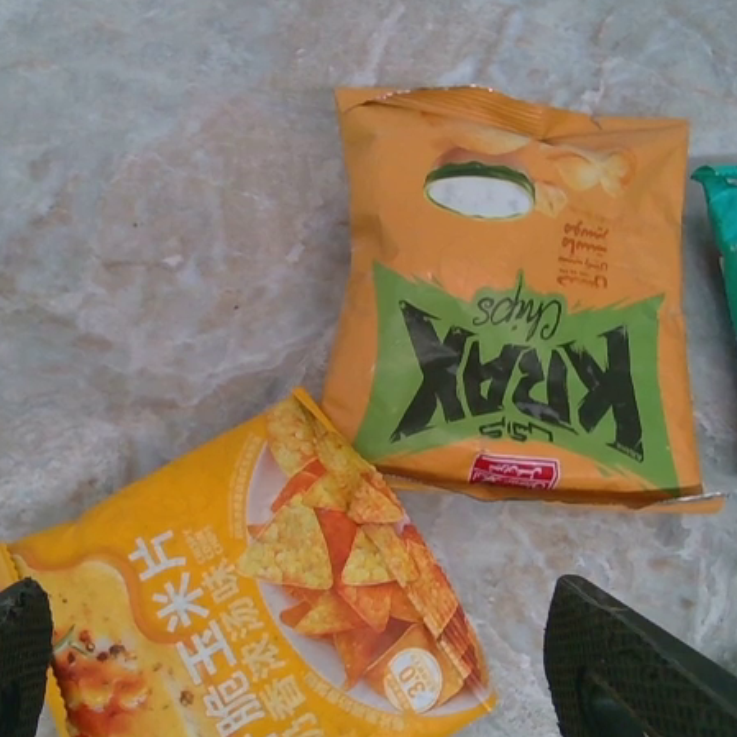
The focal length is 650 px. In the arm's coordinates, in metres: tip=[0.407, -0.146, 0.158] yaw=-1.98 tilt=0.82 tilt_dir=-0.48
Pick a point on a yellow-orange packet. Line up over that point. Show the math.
Yellow-orange packet: pixel (212, 654)
Going straight down, the gripper lands at: (268, 617)
Gap right in the picture ≈ -0.019 m
Gap up in the picture ≈ -0.012 m
Picture right, in the arm's axes = (cos(yaw), sin(yaw)) = (cos(-1.98), sin(-1.98)) = (-0.398, -0.917)
Picture up, in the arm's axes = (-sin(yaw), cos(yaw)) = (0.917, -0.398)
Move = gap right · picture right + gap up · picture up = -0.019 · (-0.398, -0.917) + (-0.012) · (0.917, -0.398) = (-0.003, 0.022) m
Target = tip + move = (0.407, -0.146) + (-0.003, 0.022) = (0.404, -0.124) m
Length of the move = √((-0.003)² + 0.022²) = 0.022 m
Lined up already (within 0.02 m)? 0.022 ≥ 0.02, so no
